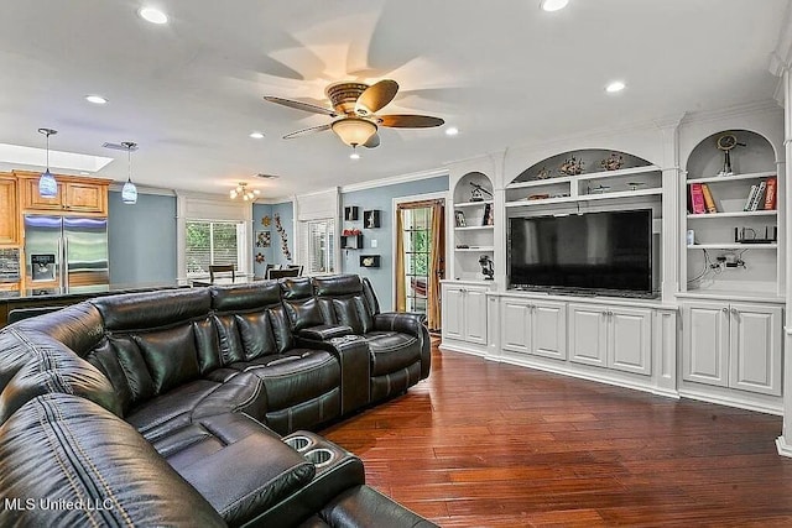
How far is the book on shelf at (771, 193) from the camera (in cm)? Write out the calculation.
Endpoints: (771, 177), (770, 210)
True span ≈ 28.1 cm
Span in the image = sqrt((771 - 770)^2 + (210 - 177)^2) = 33 px
Focal length ≈ 430 px
Depth = focal length * true span / span in the image = 430 * 28.1 / 33 = 366.2 cm
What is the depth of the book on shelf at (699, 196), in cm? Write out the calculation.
Endpoints: (695, 183), (699, 213)
True span ≈ 28.7 cm
Span in the image = sqrt((699 - 695)^2 + (213 - 183)^2) = 30 px
Depth = focal length * true span / span in the image = 430 * 28.7 / 30 = 411.4 cm
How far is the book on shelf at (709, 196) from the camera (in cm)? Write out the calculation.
Endpoints: (703, 183), (713, 213)
True span ≈ 29.1 cm
Span in the image = sqrt((713 - 703)^2 + (213 - 183)^2) = 32 px
Depth = focal length * true span / span in the image = 430 * 29.1 / 32 = 391.0 cm
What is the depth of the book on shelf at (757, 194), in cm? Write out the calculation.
Endpoints: (759, 182), (755, 211)
True span ≈ 25.2 cm
Span in the image = sqrt((759 - 755)^2 + (211 - 182)^2) = 29 px
Depth = focal length * true span / span in the image = 430 * 25.2 / 29 = 373.7 cm
